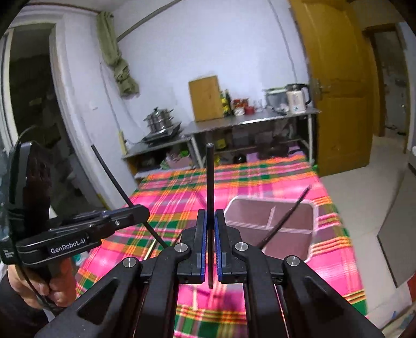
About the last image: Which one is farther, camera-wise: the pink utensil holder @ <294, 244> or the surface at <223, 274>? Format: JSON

{"answer": "pink utensil holder @ <294, 244>"}

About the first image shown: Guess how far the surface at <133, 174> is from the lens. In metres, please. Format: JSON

{"answer_m": 1.61}

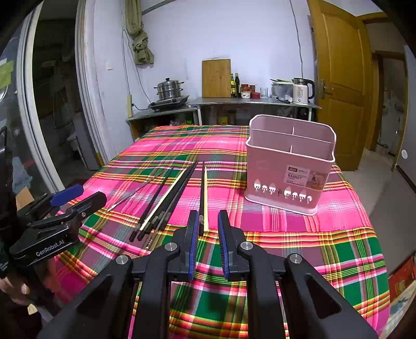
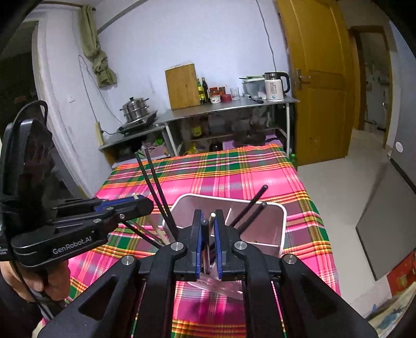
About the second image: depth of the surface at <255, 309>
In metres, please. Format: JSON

{"answer_m": 0.04}

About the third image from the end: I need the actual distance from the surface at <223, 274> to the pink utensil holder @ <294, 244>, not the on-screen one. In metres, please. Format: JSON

{"answer_m": 0.21}

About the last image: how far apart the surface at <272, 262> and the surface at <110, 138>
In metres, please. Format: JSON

{"answer_m": 1.73}

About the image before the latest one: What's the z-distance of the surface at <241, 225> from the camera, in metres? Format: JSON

{"answer_m": 0.24}

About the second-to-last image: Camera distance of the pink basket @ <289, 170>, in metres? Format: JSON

{"answer_m": 0.22}

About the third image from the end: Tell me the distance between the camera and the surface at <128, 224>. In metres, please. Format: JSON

{"answer_m": 0.15}

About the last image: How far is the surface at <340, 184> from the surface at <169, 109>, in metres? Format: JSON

{"answer_m": 1.91}

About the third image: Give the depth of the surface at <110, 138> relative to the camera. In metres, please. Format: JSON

{"answer_m": 1.40}

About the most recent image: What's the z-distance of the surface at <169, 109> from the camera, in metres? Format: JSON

{"answer_m": 1.57}

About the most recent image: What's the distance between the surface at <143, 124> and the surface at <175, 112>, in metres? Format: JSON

{"answer_m": 0.31}

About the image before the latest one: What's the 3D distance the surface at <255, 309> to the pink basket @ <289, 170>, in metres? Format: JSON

{"answer_m": 0.22}

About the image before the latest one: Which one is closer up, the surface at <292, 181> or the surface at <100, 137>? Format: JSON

{"answer": "surface at <292, 181>"}

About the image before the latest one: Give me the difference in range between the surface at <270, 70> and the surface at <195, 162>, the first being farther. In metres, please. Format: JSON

{"answer_m": 0.90}

